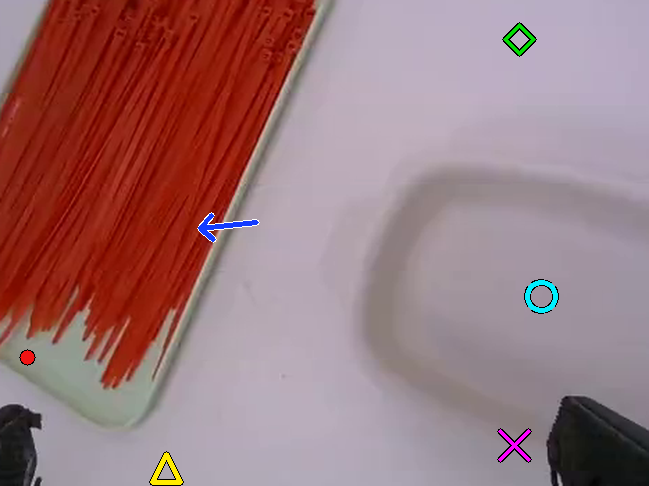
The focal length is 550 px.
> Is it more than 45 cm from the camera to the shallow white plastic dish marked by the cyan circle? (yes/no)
no
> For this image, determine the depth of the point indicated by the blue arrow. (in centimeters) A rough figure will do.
38
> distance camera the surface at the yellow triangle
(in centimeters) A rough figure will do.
36
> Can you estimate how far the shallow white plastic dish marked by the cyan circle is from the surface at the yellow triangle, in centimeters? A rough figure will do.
26
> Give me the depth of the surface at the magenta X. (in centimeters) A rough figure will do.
31
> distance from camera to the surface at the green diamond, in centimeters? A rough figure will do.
36
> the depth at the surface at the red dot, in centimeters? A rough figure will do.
41
